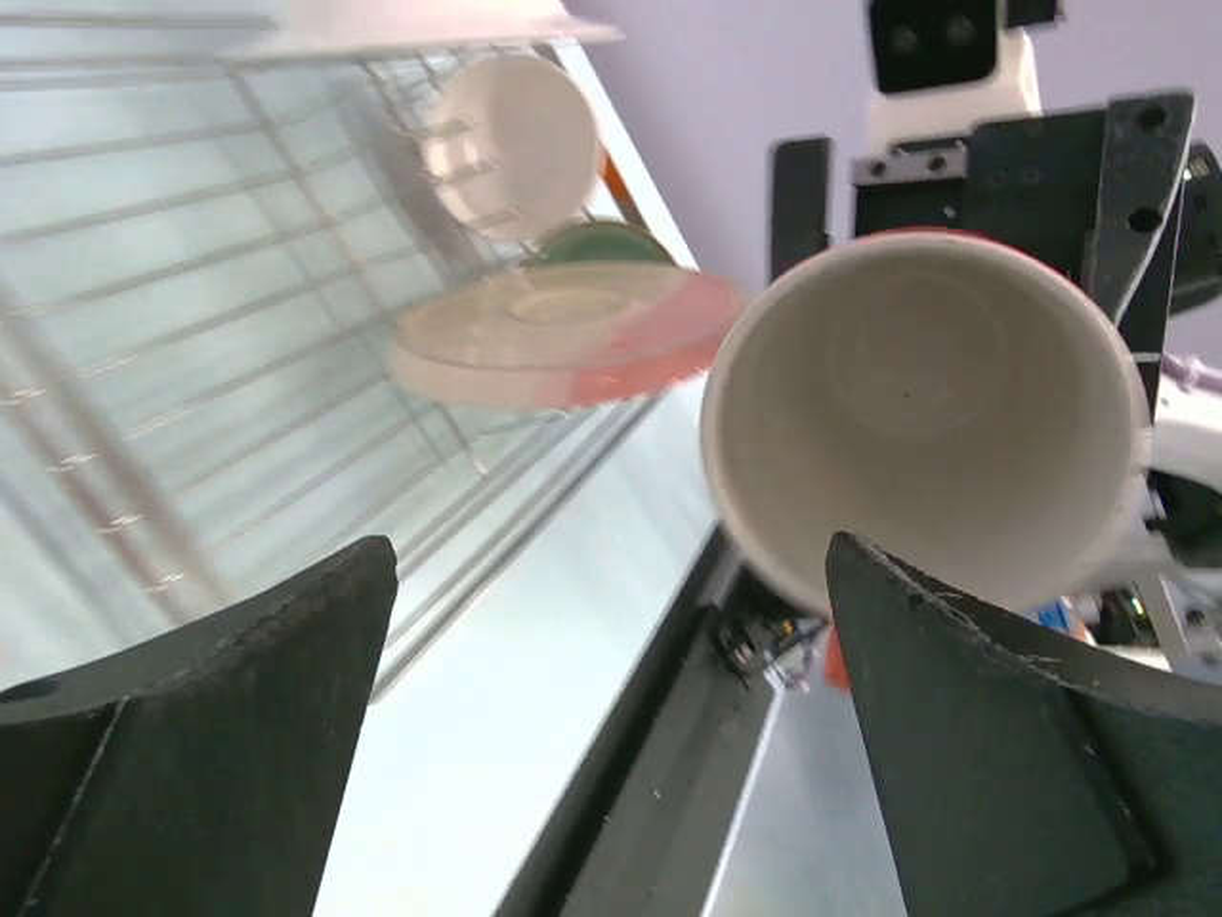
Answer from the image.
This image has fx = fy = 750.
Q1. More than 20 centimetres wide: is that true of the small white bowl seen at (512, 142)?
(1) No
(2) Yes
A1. (1) No

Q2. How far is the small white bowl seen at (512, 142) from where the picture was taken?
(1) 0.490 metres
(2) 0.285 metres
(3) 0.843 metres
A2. (1) 0.490 metres

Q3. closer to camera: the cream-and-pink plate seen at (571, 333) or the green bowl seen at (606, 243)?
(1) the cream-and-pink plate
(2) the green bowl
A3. (1) the cream-and-pink plate

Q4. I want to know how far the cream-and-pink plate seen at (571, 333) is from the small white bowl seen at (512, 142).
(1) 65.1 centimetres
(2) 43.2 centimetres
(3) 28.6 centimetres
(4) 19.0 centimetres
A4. (4) 19.0 centimetres

